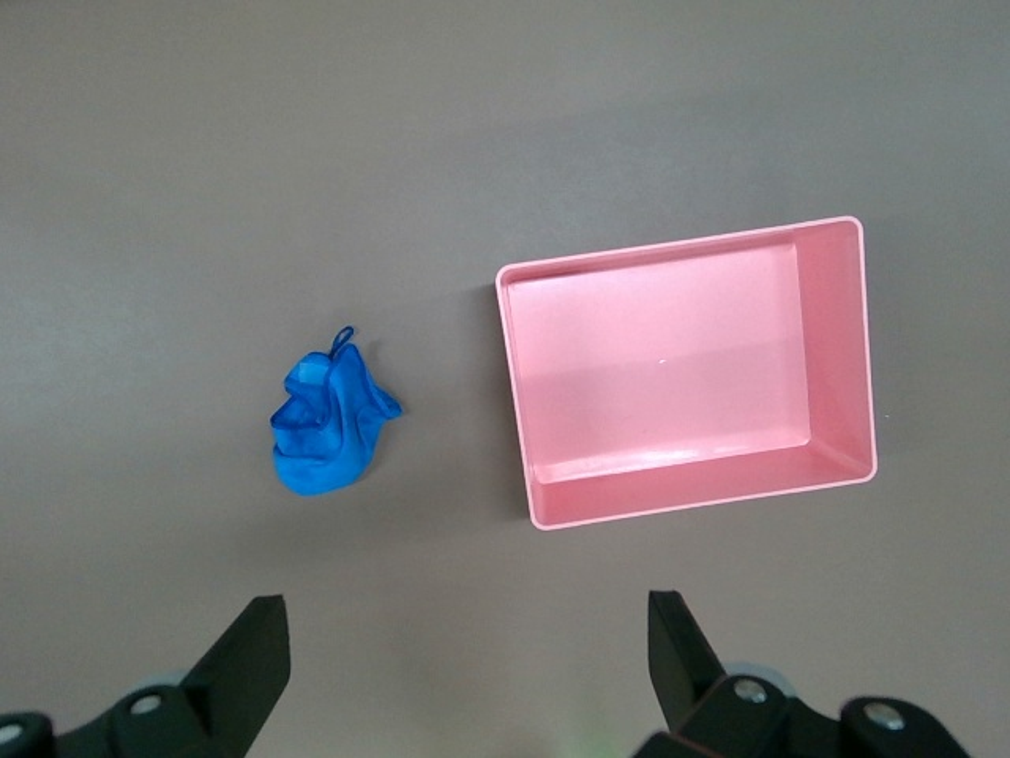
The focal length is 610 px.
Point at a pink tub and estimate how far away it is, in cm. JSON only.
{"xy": [692, 371], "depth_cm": 63.2}
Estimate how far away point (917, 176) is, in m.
0.603
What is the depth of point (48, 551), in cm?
65.6
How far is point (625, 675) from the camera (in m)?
0.686
